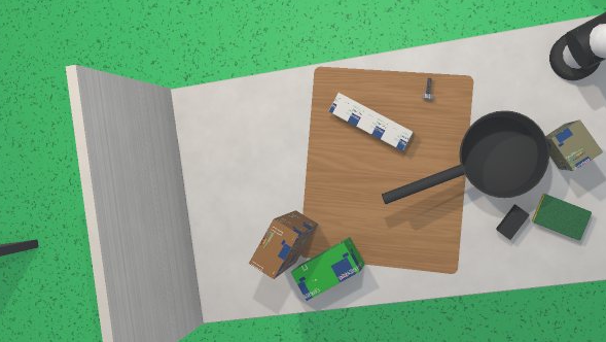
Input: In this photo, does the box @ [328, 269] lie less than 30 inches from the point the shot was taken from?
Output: Nope.
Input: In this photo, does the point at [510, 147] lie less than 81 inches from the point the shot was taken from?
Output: Yep.
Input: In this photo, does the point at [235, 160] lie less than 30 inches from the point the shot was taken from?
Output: Nope.
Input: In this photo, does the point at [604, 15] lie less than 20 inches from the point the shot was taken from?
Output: Nope.
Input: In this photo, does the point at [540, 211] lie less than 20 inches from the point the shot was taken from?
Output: Nope.
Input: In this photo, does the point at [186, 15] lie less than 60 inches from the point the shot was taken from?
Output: Nope.
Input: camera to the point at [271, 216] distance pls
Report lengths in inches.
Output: Approx. 48.2 inches.
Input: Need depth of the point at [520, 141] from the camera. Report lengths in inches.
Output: Approx. 42.4 inches.
